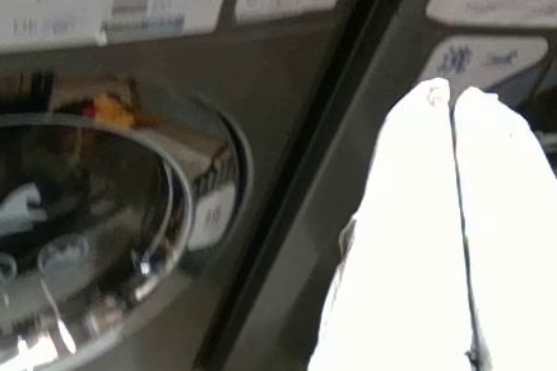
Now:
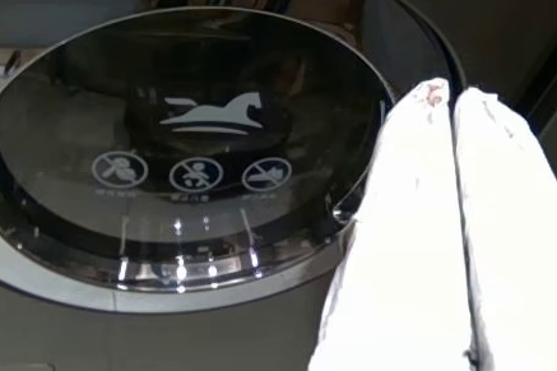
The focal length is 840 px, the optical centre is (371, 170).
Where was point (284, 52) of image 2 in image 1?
[53, 146]
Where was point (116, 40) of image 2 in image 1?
out of view
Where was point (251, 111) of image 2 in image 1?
[32, 205]
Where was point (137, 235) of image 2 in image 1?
out of view
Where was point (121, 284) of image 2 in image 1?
out of view
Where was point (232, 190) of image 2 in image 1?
[30, 277]
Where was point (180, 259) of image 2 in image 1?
out of view
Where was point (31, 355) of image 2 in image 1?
out of view
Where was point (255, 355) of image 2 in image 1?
out of view
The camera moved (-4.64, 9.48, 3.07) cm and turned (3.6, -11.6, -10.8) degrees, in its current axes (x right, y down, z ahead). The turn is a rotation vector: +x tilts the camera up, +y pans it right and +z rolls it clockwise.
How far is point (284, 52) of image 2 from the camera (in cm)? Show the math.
In image 1: (53, 146)
Lens distortion: small
With the camera's turn undone = (53, 146) rotated by (-3.6, 11.6, 10.8) degrees = (240, 158)
Disparity in y = 158 - 52 = 106 px
Pixels from centre = 158 - 170 = -12 px
Depth = (focal length * move down - pixels from centre * move ahead) / disparity = (840 * 9.48 - (-12) * 3.07) / 106 = (7963.2 - (-36.84)) / 106 = 8000.04 / 106 = 75.5 cm
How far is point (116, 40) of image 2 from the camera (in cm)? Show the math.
In image 1: out of view, so can't triangulate
Depth: about 69.1 cm
